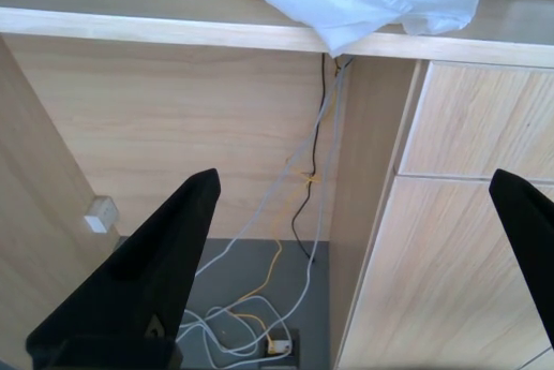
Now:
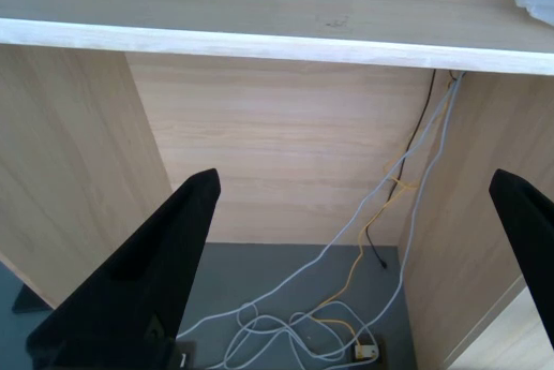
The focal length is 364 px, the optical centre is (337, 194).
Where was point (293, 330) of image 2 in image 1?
[206, 325]
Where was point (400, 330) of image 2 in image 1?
[318, 326]
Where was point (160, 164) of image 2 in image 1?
[67, 154]
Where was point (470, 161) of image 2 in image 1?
[352, 152]
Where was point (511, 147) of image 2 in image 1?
[365, 136]
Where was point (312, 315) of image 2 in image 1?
[229, 310]
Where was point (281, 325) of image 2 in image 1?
[195, 319]
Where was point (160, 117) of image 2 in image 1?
[58, 106]
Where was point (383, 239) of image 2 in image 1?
[313, 234]
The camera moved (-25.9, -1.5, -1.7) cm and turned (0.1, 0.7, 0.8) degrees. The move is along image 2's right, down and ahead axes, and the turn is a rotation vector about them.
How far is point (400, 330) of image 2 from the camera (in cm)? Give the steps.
In image 1: (318, 326)
Lens distortion: small
With the camera's turn undone = (318, 326) rotated by (-0.1, -0.7, -0.8) degrees = (315, 327)
Parallax in x = 315 - 400 = -85 px
Pixels from centre = 315 - 337 = -22 px
Depth = (focal length × move right - pixels from centre × move ahead) / parallax = (364 × (-25.9) - (-22) × (-1.7)) / (-85) = (-9427.6 - 37.4) / (-85) = -9465 / (-85) = 111.4 cm
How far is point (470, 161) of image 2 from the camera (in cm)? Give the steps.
In image 1: (352, 152)
Lens distortion: small
With the camera's turn undone = (352, 152) rotated by (-0.1, -0.7, -0.8) degrees = (347, 152)
Parallax in x = 347 - 470 = -123 px
Pixels from centre = 347 - 337 = 10 px
Depth = (focal length × move right - pixels from centre × move ahead) / parallax = (364 × (-25.9) - 10 × (-1.7)) / (-123) = (-9427.6 - (-17)) / (-123) = -9410.6 / (-123) = 76.5 cm
